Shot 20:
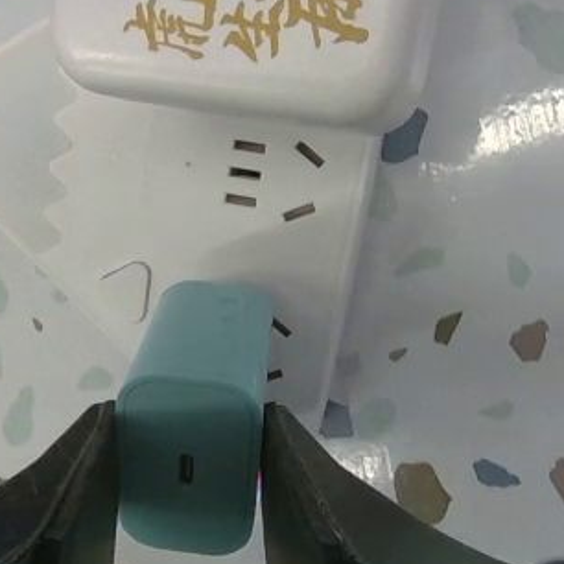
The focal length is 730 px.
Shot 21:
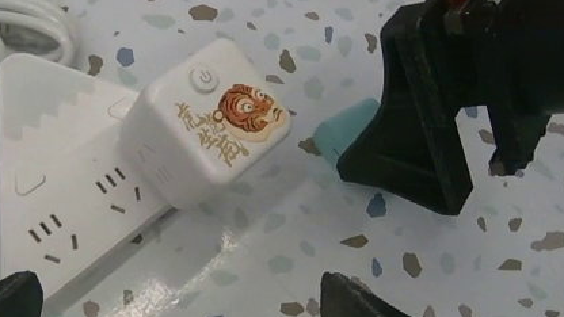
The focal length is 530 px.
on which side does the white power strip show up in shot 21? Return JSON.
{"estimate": "left"}
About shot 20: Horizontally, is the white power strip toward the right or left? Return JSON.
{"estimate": "left"}
